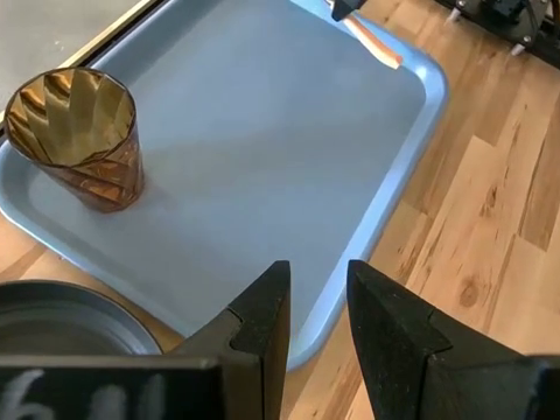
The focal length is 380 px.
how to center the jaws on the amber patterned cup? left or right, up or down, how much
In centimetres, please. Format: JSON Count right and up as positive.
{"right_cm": -19.4, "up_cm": 2.4}
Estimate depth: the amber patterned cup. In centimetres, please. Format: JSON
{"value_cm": 31.4}
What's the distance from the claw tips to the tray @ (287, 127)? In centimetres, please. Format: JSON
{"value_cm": 35.2}
